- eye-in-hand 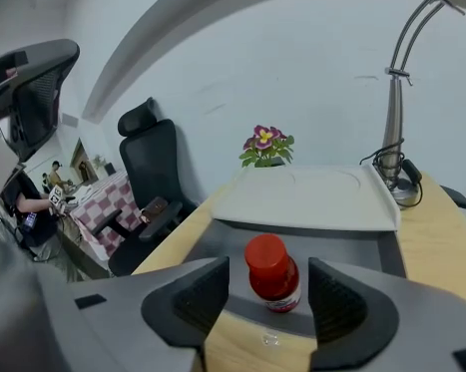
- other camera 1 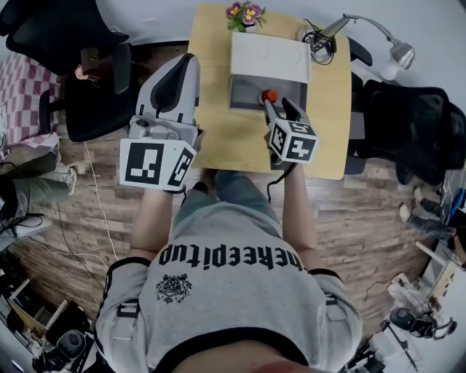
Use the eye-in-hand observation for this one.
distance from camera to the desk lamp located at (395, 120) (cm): 15.9
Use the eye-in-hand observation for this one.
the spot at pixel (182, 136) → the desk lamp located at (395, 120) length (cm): 94.1
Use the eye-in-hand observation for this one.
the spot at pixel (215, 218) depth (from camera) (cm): 23.7
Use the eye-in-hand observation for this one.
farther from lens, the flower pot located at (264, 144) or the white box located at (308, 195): flower pot
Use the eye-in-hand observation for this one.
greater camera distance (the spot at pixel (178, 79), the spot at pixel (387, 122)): spot at pixel (178, 79)
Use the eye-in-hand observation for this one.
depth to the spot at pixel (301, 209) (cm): 17.9
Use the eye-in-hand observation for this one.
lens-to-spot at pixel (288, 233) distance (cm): 22.1
